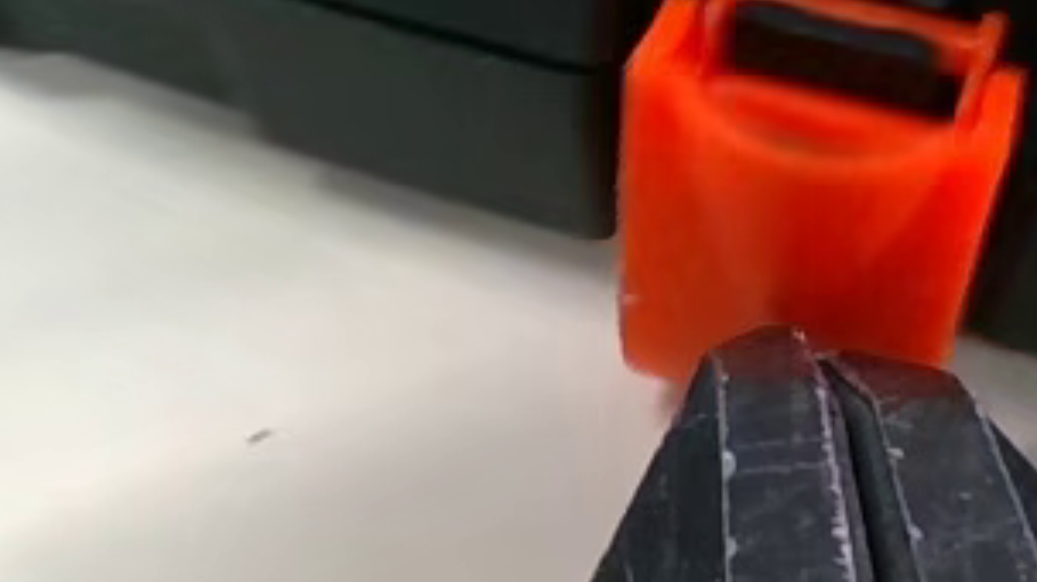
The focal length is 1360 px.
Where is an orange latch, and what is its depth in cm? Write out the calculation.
Location: (816, 135)
Opposite edges: (624, 146), (983, 231)
Apparent size = √((983 - 624)² + (231 - 146)²) = 369 px
Physical size ≈ 2.6 cm
Depth = focal length · physical size / apparent size = 1360 · 2.6 / 369 = 9.6 cm
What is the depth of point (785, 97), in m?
0.090
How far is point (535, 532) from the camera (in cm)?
10.8
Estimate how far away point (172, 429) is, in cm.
11.3
